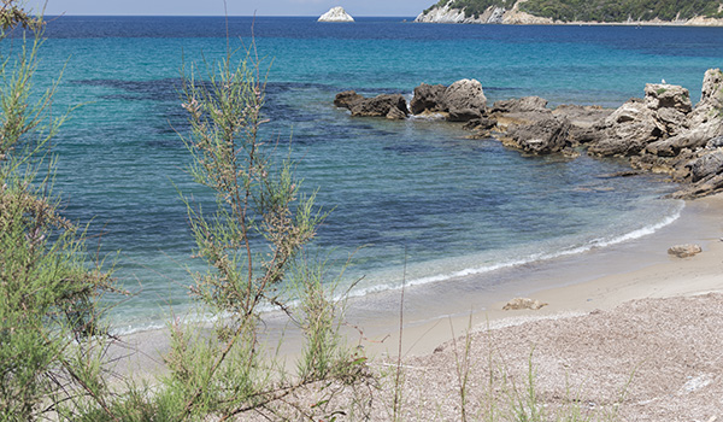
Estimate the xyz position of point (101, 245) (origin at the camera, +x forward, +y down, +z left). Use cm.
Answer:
(1377, 71, 537)

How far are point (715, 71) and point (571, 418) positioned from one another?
81.2ft

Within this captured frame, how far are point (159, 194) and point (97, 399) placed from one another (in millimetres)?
15102

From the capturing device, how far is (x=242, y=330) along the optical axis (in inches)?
194

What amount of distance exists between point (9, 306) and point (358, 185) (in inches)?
666

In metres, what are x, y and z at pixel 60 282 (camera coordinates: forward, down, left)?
(4.40, 0.47, 1.99)

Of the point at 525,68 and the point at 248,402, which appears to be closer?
the point at 248,402

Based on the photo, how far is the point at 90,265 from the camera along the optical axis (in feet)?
40.1

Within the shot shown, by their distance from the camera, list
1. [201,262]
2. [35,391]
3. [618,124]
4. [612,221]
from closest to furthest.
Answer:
[35,391], [201,262], [612,221], [618,124]

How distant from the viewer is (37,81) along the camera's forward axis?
1697 inches

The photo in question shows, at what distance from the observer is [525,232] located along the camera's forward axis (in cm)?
1592

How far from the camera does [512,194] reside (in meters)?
19.9

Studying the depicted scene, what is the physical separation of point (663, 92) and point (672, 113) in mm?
1315

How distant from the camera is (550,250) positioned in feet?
47.7

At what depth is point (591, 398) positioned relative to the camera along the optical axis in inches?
269

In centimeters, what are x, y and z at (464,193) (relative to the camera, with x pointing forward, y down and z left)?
(1984, -52, -307)

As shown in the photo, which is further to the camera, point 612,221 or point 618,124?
point 618,124

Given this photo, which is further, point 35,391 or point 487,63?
point 487,63

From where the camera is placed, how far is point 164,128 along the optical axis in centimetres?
2922

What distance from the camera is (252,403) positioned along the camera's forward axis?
16.1ft

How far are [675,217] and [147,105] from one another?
27787mm

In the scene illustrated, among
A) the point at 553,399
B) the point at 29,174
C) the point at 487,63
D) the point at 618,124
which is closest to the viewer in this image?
the point at 29,174

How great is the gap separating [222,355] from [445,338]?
583 centimetres
